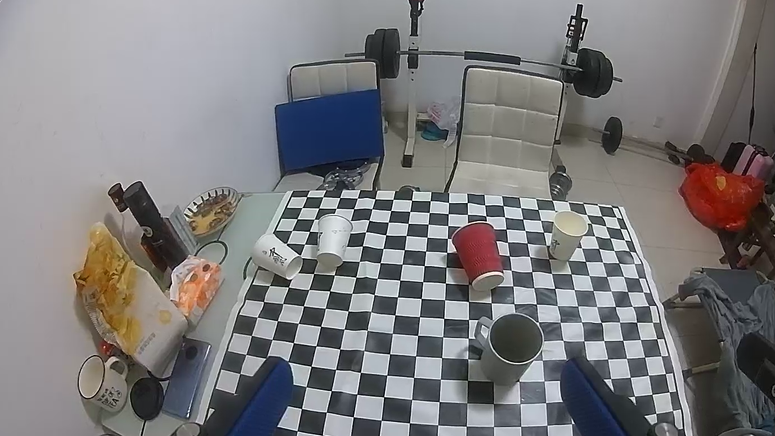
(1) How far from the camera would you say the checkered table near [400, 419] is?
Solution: Approximately 484 millimetres.
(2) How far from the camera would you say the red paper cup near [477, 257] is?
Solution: Approximately 608 millimetres.
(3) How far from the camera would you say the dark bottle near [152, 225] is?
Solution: Approximately 511 millimetres.
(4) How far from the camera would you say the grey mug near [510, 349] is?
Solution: Approximately 517 millimetres.
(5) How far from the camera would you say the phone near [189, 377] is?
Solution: Approximately 495 millimetres.
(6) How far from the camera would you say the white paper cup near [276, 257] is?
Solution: Approximately 614 millimetres.
